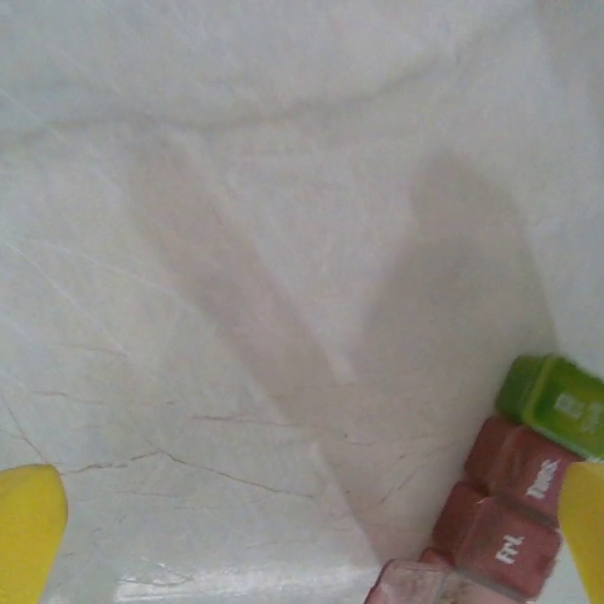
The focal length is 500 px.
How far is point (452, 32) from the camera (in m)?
0.20
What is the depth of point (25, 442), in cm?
16.4
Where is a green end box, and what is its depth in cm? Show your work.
Location: (548, 395)
Edges: (546, 436), (581, 369)
Span in the image = sqrt((581 - 546)^2 + (436 - 369)^2) = 76 px
Real span ≈ 2.9 cm
Depth = focal length * real span / span in the image = 500 * 2.9 / 76 = 19.1 cm
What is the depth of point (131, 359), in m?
0.17
